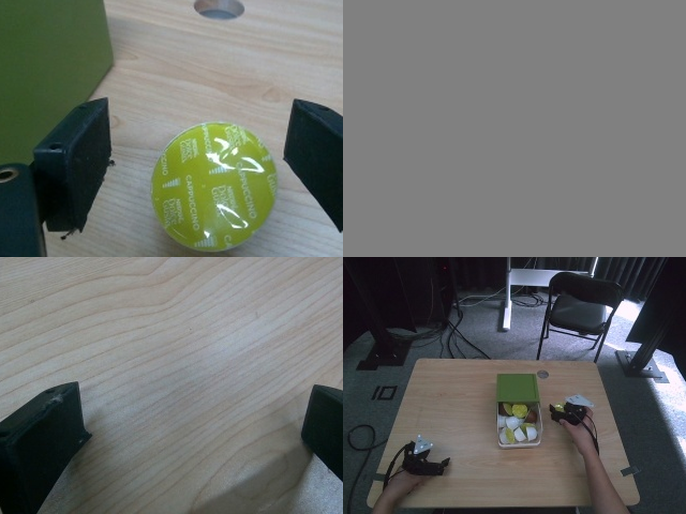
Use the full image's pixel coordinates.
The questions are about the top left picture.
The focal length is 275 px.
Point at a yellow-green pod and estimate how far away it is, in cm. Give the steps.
Location: (214, 184)
Opposite edges: (167, 232), (258, 140)
Span in pixels = √((258 - 167)² + (232 - 140)²) = 129 px
Physical span ≈ 5.4 cm
Distance = focal length · physical span / span in pixels = 275 · 5.4 / 129 = 11.5 cm
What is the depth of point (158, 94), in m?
0.192
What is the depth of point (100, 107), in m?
0.091
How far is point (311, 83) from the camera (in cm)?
19.9
